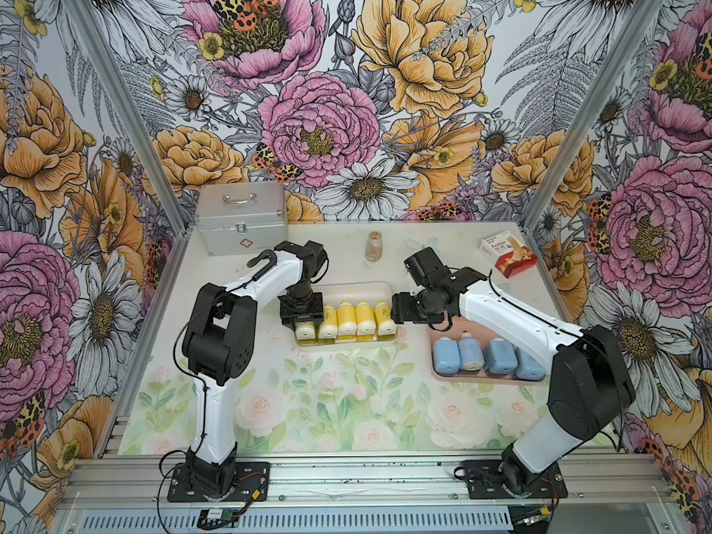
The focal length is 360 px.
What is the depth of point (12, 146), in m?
0.627
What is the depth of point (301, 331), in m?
0.892
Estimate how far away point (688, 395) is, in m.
0.708
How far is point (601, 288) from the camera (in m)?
0.938
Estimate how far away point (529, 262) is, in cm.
109.7
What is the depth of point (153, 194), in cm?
111.4
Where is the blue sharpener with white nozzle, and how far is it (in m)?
(471, 355), 0.846 m
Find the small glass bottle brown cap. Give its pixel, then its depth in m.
(373, 252), 1.118 m
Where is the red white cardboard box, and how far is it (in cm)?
(512, 258), 109.3 cm
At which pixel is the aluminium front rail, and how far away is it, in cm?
(87, 483), 77.6 cm
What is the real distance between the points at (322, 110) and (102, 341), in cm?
79.3
